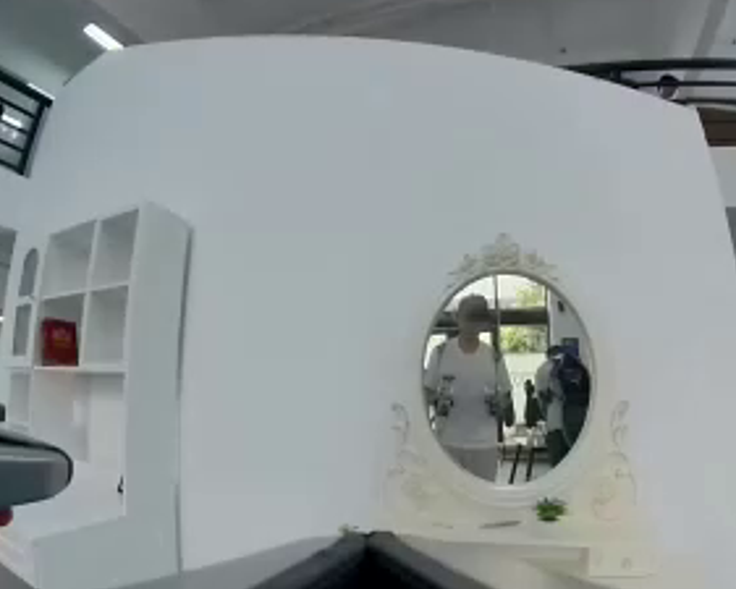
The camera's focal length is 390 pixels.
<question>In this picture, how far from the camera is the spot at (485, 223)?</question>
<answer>1.14 m.</answer>
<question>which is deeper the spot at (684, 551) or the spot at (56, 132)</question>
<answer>The spot at (56, 132).</answer>
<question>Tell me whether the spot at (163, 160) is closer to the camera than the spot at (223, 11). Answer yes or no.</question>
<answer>Yes.</answer>
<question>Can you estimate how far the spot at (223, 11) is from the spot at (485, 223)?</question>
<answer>5.39 m.</answer>
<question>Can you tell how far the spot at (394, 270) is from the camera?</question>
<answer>1.22 m.</answer>
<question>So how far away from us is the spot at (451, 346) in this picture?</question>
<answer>1.07 m.</answer>
